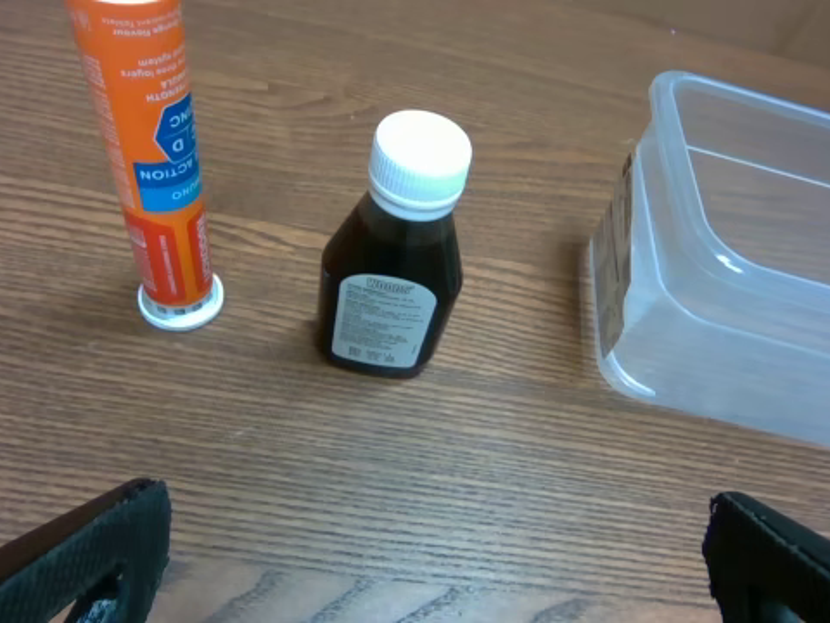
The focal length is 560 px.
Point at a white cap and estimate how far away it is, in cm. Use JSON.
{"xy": [421, 161], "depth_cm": 15.9}
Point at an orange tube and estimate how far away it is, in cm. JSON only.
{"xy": [128, 32], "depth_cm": 13.9}
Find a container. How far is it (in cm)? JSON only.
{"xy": [789, 243], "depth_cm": 32.3}
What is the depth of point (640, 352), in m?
0.238
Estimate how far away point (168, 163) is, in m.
0.173
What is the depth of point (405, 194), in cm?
16.3
